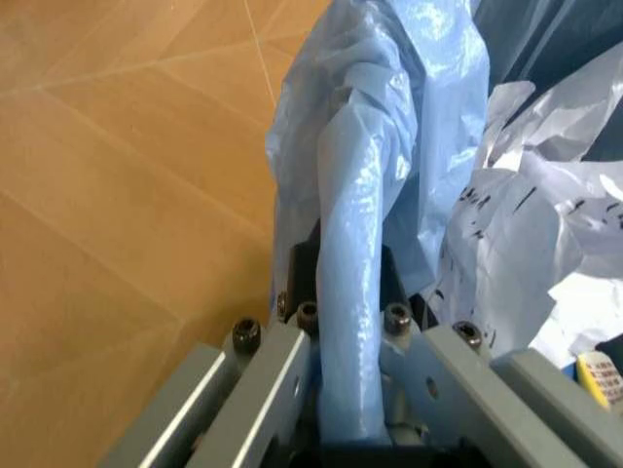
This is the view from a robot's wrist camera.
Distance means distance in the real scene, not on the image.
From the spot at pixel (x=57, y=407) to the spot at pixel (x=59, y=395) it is 0.010 meters.
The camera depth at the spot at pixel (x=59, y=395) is 0.385 meters.
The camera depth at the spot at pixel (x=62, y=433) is 0.371 meters.
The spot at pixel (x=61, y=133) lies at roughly 0.518 meters from the camera.
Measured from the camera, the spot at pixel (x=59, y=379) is 0.390 meters away.
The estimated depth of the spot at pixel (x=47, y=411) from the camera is 0.377 meters.
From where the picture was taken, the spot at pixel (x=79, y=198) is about 0.480 meters away.
